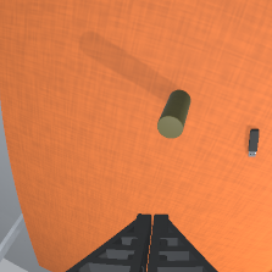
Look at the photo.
[request] Assess if the cylinder at [174, 115] is at a larger distance from the camera than the USB stick at [253, 142].
[reply] no
[request] Assess if pixel [50, 151] is at a larger distance from the camera than pixel [5, 12].
[reply] yes
[request] Assess if pixel [169, 83] is at a larger distance from the camera than pixel [227, 213].
[reply] no
[request] Assess if pixel [165, 196] is at a larger distance from the camera than pixel [95, 1].
[reply] yes
